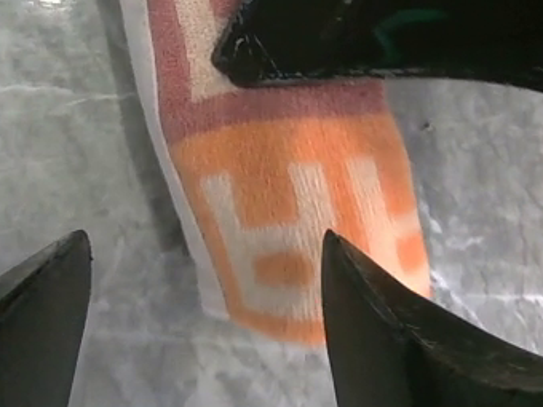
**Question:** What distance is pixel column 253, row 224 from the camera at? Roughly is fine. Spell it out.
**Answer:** One hundred seventy-two millimetres

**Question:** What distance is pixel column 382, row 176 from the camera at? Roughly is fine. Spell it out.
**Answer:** One hundred seventy-one millimetres

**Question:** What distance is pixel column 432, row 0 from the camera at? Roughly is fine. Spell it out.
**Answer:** One hundred thirty millimetres

